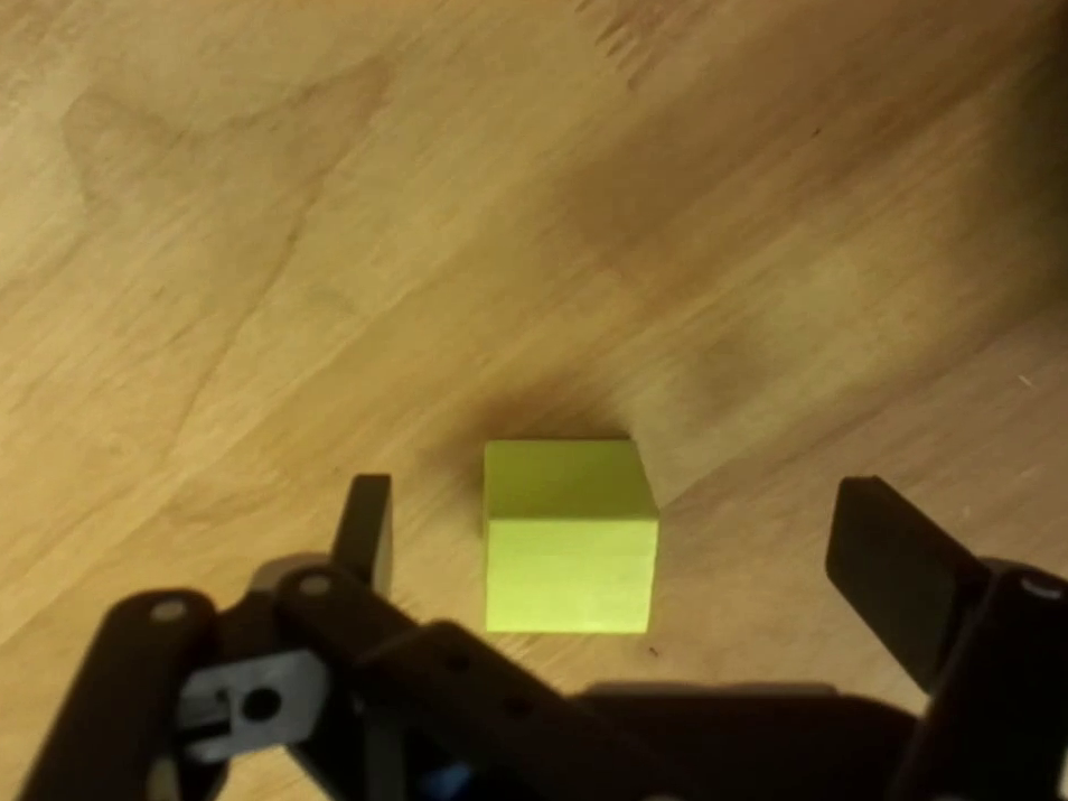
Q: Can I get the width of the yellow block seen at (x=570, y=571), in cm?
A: 3.5 cm
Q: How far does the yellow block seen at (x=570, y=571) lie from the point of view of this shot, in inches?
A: 6.6 in
